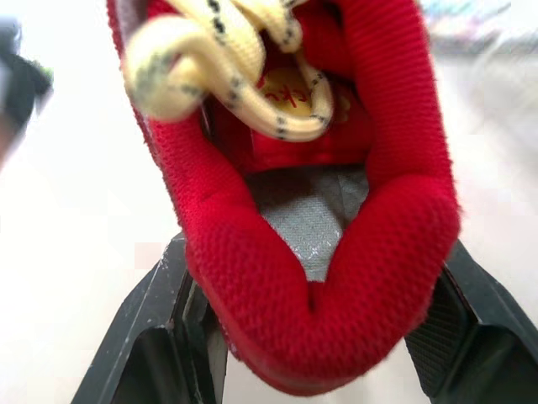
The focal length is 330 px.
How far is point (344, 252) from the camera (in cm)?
6.0
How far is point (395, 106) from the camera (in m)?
0.060
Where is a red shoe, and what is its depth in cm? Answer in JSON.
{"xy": [307, 336], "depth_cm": 5.3}
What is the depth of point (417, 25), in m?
0.057
